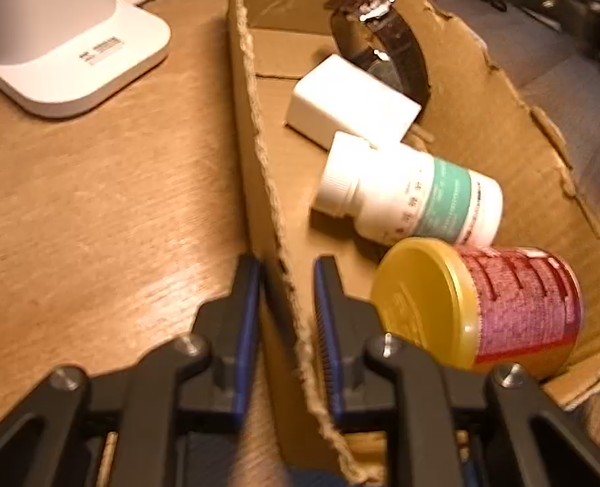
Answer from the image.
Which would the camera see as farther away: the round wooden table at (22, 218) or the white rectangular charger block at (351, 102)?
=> It would be the white rectangular charger block.
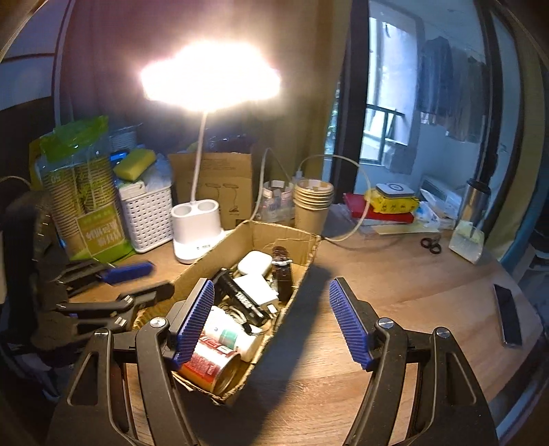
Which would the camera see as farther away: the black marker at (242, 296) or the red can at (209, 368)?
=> It would be the black marker.
